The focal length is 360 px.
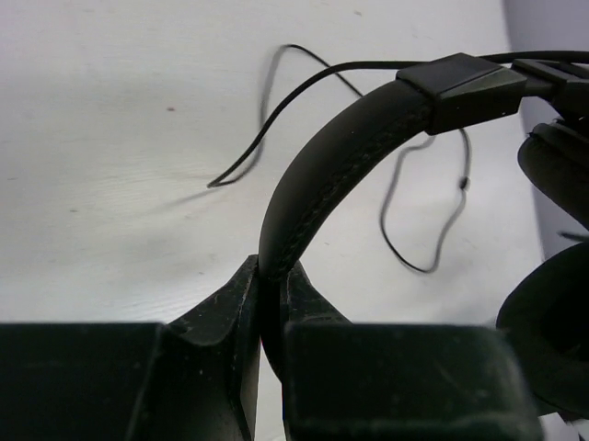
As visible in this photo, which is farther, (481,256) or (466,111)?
(481,256)

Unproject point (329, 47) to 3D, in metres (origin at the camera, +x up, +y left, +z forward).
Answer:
(0.223, -0.052, 0.452)

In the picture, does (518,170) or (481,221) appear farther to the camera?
(518,170)

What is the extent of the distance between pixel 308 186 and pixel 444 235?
1.641 ft

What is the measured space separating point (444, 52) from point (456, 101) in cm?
58.0

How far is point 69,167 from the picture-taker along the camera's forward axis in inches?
11.71

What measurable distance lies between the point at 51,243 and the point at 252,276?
0.813 ft

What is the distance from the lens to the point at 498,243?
2.037 ft

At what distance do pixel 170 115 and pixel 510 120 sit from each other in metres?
0.63

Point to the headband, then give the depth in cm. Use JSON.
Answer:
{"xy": [340, 157], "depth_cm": 9.8}

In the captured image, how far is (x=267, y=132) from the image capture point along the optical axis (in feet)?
1.31

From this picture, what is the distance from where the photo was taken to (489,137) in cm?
63.0

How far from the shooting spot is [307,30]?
43.6cm

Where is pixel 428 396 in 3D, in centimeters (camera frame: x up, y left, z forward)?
(-1.4, -1.1, 2.9)

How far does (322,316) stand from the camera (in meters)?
0.08

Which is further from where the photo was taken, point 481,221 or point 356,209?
point 481,221

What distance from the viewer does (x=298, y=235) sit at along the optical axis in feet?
0.34

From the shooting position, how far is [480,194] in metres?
0.60
